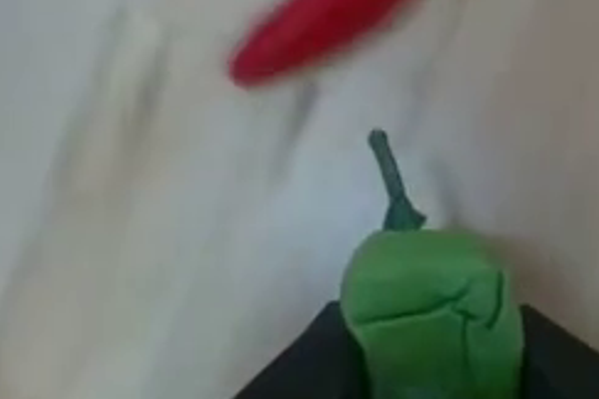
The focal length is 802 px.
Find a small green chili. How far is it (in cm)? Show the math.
Pixel: (427, 380)
Opposite edges: (356, 342), (518, 309)
Size in pixels = √((518 - 356)² + (342 - 309)²) = 165 px
Real size ≈ 1.9 cm
Distance = focal length × real size / size in pixels = 802 × 1.9 / 165 = 9.2 cm
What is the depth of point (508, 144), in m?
0.117
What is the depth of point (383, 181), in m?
0.121
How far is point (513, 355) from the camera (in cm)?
9.2
